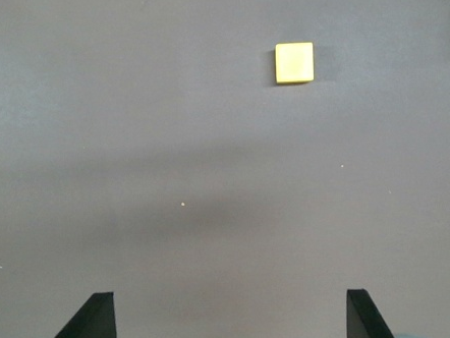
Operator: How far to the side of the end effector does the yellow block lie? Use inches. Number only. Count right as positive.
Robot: 2.5
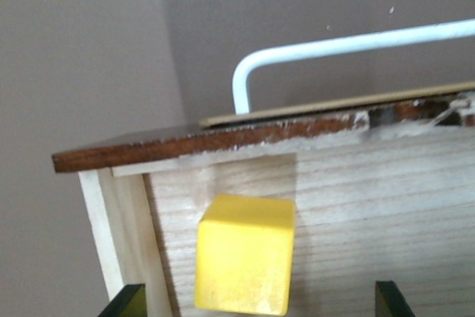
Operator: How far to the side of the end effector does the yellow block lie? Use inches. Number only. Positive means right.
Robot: -0.3
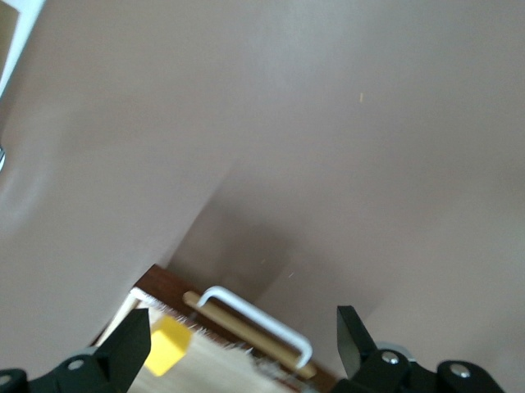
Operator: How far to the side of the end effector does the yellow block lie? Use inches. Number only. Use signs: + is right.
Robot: -4.3
